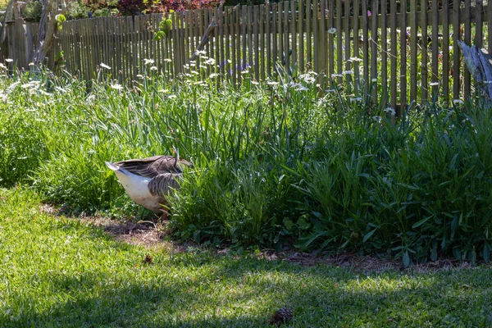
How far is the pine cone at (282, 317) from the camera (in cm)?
314.6
